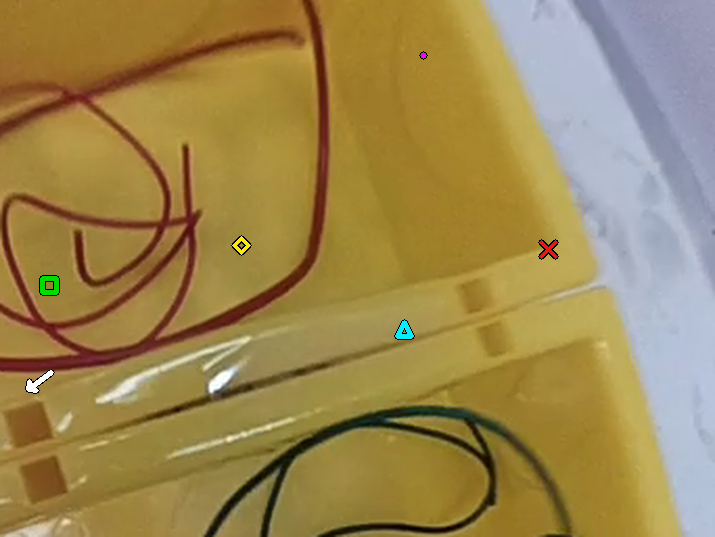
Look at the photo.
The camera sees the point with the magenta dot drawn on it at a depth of 18.1 centimeters.
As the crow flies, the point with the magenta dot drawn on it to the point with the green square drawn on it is 11.8 centimeters.
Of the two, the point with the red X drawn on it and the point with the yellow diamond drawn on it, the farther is the point with the yellow diamond drawn on it.
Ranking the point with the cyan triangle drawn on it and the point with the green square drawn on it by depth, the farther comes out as the point with the green square drawn on it.
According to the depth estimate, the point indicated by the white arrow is 17.8 centimeters from the camera.
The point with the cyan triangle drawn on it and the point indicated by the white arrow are 10.8 centimeters apart.
